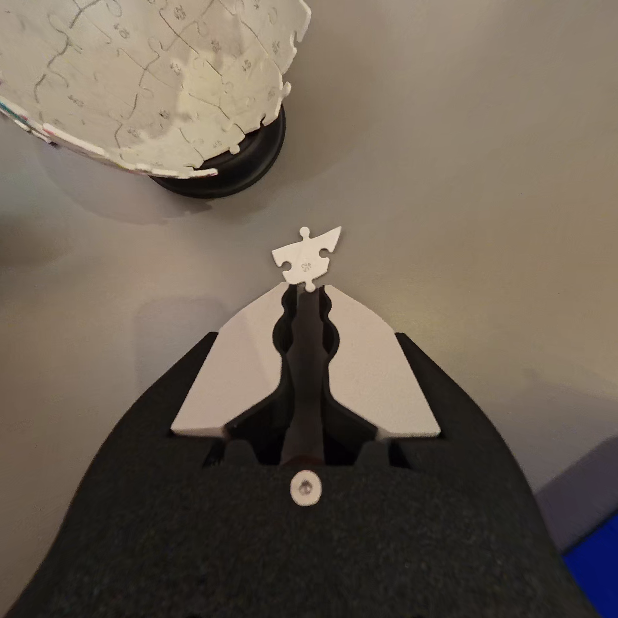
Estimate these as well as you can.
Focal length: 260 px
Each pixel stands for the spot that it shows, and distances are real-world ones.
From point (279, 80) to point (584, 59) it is 7.7 in.
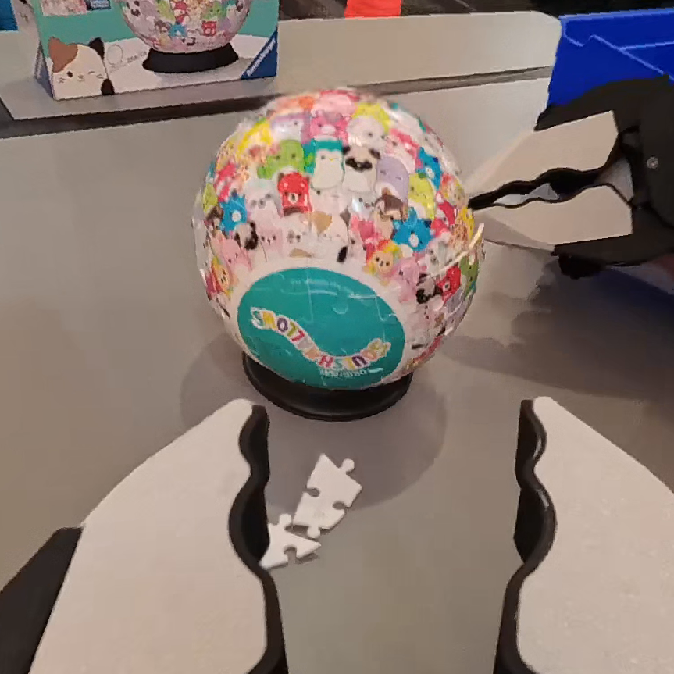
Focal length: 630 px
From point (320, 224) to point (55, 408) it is 6.2 in.
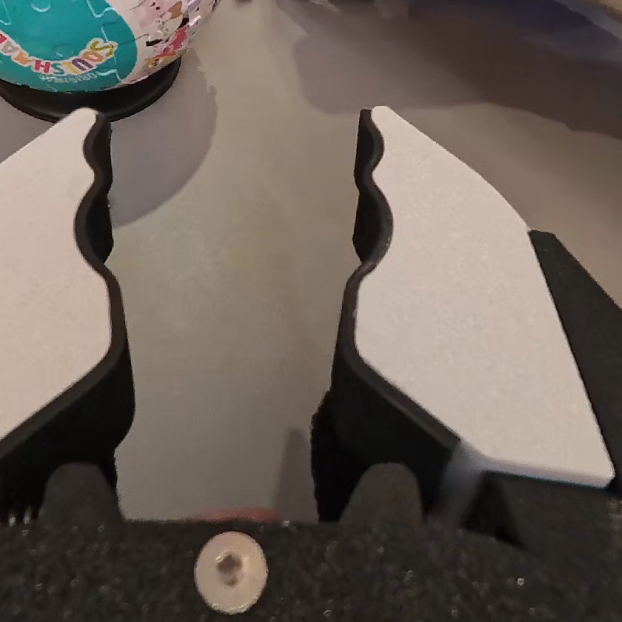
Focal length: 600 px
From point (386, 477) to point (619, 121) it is 12.2 in.
